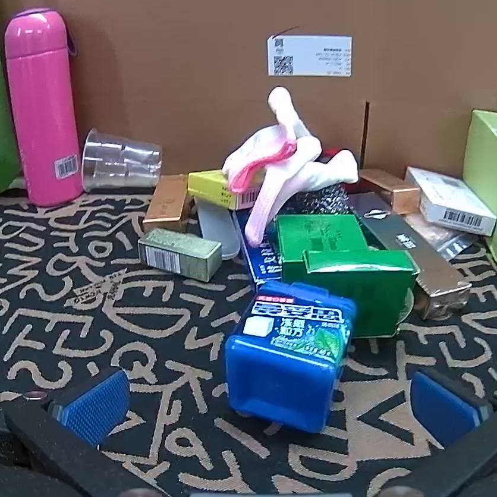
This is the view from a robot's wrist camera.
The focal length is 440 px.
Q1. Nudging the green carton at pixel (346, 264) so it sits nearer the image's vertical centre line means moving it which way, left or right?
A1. left

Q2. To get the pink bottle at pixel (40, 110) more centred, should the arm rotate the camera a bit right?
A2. no

